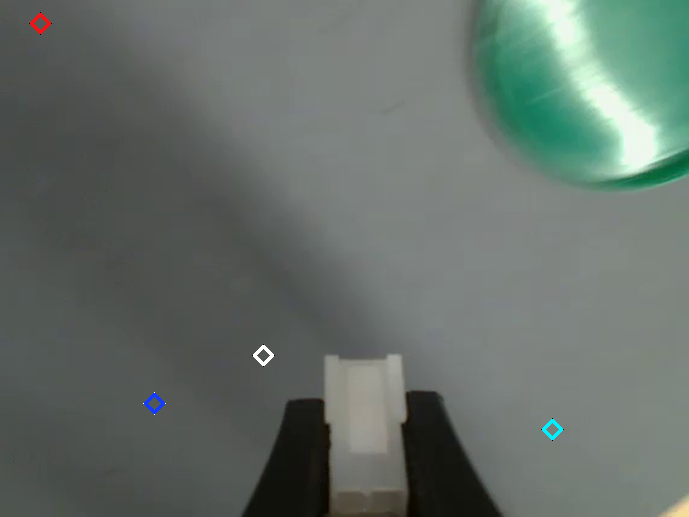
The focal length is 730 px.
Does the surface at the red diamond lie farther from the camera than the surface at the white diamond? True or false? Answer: False
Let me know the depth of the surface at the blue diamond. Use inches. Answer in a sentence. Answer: The camera depth at the surface at the blue diamond is 9.3 inches.
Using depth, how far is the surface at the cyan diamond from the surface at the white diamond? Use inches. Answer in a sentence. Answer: The estimated distance from the surface at the white diamond to the surface at the cyan diamond is 4.0 inches.
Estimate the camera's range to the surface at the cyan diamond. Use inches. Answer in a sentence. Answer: The surface at the cyan diamond appears at a camera distance of 9.9 inches.
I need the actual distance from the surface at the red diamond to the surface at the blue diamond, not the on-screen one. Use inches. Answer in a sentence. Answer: The surface at the red diamond and the surface at the blue diamond are 4.7 inches apart.
